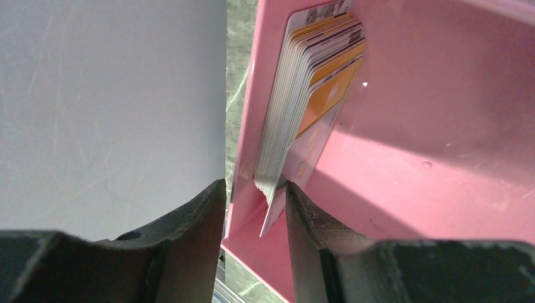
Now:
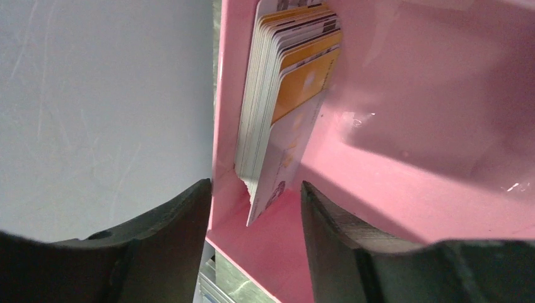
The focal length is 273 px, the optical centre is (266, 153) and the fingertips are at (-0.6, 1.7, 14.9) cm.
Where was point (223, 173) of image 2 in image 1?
[243, 184]
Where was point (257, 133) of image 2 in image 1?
[279, 148]
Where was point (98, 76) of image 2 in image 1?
[111, 89]
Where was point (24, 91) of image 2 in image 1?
[40, 107]
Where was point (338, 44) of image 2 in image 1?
[362, 53]
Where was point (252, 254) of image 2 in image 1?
[264, 258]
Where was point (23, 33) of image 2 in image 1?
[38, 50]
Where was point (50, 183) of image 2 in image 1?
[66, 196]
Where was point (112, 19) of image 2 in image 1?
[126, 30]
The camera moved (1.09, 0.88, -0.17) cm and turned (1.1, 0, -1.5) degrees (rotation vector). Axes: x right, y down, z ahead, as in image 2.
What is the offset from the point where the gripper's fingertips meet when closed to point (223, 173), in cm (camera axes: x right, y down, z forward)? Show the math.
Same point in image 1: (243, 184)
Lens distortion: small
Corrected for the turn = (243, 184) rotated by (-1.1, 0, 1.5) degrees = (242, 189)
Parallax in x = 242 - 223 = 19 px
Pixels from centre = 242 - 266 = -24 px
Depth = (focal length · move right - pixels from centre · move ahead) / parallax = (273 · 1.09 - (-24) · (-0.17)) / 19 = (297.57 - 4.08) / 19 = 293.49 / 19 = 15.4 cm
Right of the camera = (x - centre x) · depth / focal length = (223 - 266) · 15.4 / 273 = -2.4 cm
Down from the camera = (y - centre y) · depth / focal length = (173 - 153) · 15.4 / 273 = 1.1 cm
Offset = (right, down, depth) - fingertips = (-2.4, 1.1, 15.4) - (-0.6, 1.7, 14.9) = (-1.8, -0.6, 0.5) cm
Would closing now pinch that exact spot? maybe
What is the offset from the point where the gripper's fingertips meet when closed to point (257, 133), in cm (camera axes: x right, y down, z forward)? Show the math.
Same point in image 1: (279, 148)
Lens distortion: small
Corrected for the turn = (279, 148) rotated by (-1.1, 0, 1.5) degrees = (279, 154)
Parallax in x = 279 - 257 = 22 px
Pixels from centre = 279 - 266 = 13 px
Depth = (focal length · move right - pixels from centre · move ahead) / parallax = (273 · 1.09 - 13 · (-0.17)) / 22 = (297.57 - (-2.21)) / 22 = 299.78 / 22 = 13.6 cm
Right of the camera = (x - centre x) · depth / focal length = (257 - 266) · 13.6 / 273 = -0.4 cm
Down from the camera = (y - centre y) · depth / focal length = (133 - 153) · 13.6 / 273 = -1.0 cm
Offset = (right, down, depth) - fingertips = (-0.4, -1.0, 13.6) - (-0.6, 1.7, 14.9) = (0.2, -2.7, -1.3) cm
Would closing now pinch that exact spot? no
